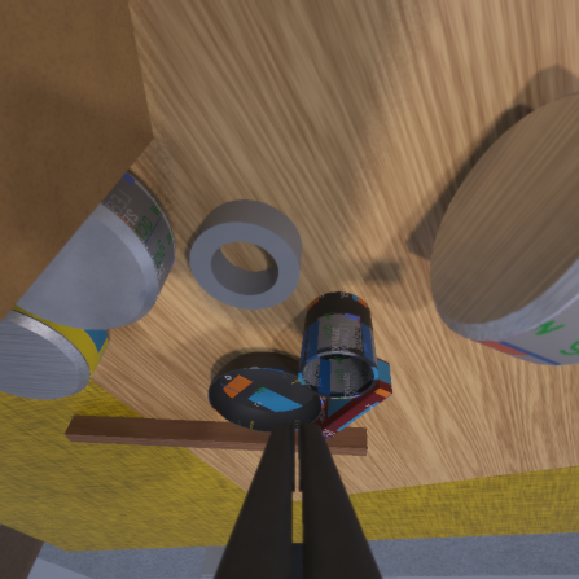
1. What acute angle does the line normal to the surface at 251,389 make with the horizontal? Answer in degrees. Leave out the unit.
90
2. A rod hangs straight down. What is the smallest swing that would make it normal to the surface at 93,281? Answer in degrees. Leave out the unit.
0
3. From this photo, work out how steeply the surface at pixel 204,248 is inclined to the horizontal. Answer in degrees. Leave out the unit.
0
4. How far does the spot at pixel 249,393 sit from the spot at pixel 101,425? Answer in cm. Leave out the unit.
13.7
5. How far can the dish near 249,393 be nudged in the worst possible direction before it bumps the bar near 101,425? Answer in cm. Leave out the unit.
2.1
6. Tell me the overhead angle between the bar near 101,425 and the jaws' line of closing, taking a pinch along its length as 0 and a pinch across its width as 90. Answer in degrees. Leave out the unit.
2
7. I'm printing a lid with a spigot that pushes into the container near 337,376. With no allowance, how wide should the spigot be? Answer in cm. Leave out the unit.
3.6
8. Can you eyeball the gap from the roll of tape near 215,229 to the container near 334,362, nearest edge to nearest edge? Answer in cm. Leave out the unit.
2.1
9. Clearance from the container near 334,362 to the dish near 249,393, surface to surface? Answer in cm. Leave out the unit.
2.2
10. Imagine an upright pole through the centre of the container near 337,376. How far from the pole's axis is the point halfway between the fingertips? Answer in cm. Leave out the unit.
5.4
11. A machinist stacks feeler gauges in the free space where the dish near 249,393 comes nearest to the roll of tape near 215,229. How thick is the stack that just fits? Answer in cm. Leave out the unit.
4.9
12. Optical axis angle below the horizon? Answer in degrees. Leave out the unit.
48
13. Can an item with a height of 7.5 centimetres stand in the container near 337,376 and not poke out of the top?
No
